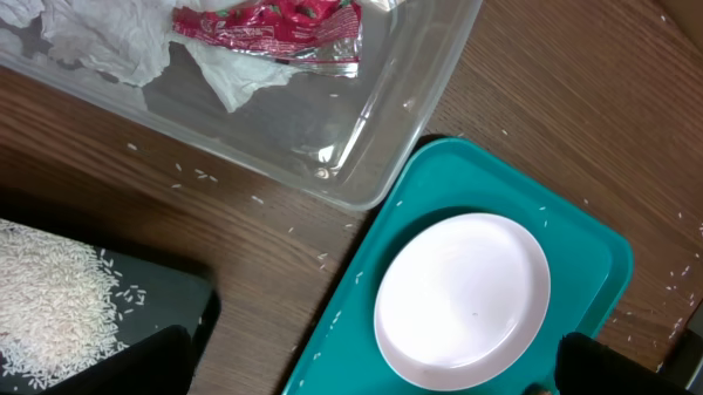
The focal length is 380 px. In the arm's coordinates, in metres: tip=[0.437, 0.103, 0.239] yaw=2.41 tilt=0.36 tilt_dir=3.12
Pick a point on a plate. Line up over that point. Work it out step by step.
Plate: at (462, 300)
Going straight down, the gripper lands at: (295, 190)
Gap right in the picture ≈ 0.162 m
Gap up in the picture ≈ -0.117 m
Picture right, in the arm's axes = (cos(yaw), sin(yaw)) = (cos(2.41), sin(2.41)) = (-0.744, 0.668)
Picture up, in the arm's axes = (-sin(yaw), cos(yaw)) = (-0.668, -0.744)
Move = gap right × picture right + gap up × picture up = 0.162 × (-0.744, 0.668) + (-0.117) × (-0.668, -0.744) = (-0.042, 0.195) m
Target = tip + move = (0.437, 0.103) + (-0.042, 0.195) = (0.395, 0.298) m
Length of the move = √((-0.042)² + 0.195²) = 0.199 m
Lined up before the move (within 0.02 m)? 0.199 ≥ 0.02, so no
